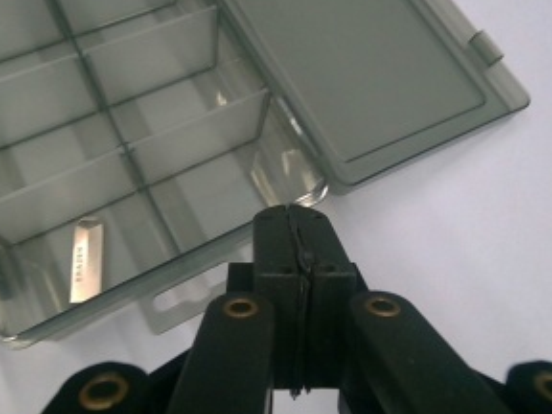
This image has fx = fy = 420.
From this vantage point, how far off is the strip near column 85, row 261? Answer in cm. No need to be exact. 17 cm
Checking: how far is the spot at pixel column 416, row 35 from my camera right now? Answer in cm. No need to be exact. 25 cm
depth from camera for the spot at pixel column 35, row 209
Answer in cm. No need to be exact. 16 cm
